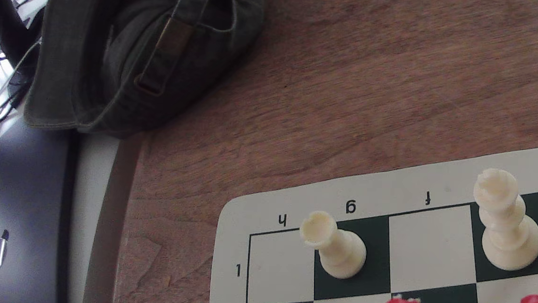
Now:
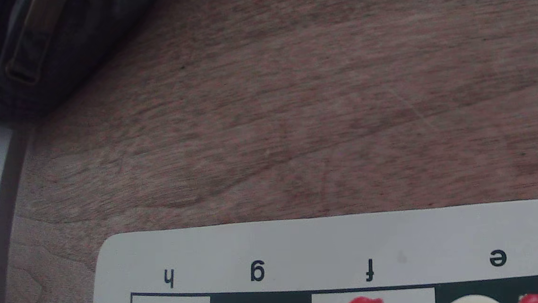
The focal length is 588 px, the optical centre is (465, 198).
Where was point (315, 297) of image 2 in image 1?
[391, 218]
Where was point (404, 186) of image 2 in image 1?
[448, 148]
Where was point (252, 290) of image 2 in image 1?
[347, 219]
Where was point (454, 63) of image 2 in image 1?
[477, 74]
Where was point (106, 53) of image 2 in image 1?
[217, 78]
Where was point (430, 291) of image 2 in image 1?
[467, 207]
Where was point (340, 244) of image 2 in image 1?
[407, 185]
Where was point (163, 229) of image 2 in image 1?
[277, 190]
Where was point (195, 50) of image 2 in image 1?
[294, 75]
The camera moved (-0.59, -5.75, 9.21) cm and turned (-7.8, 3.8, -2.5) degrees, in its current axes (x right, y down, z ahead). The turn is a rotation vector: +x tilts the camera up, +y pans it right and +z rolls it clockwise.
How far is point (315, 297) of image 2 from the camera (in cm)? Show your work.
In image 1: (391, 218)
Lens distortion: too large to triangulate
Estimated depth ≈ 16.6 cm
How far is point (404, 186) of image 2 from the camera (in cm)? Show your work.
In image 1: (448, 148)
Lens distortion: small
Corrected for the turn = (448, 148) rotated by (7.8, -3.8, 2.5) degrees = (412, 64)
Disparity in y = 64 − 186 = -122 px
Pixels from centre = 64 − 198 = -134 px
Depth = (focal length × move down − pixels from centre × move ahead) ÷ disparity = (588 × (-5.75) − (-134) × 9.21) ÷ (-122) = (-3381 − (-1234.14)) ÷ (-122) = -2146.86 ÷ (-122) = 17.6 cm
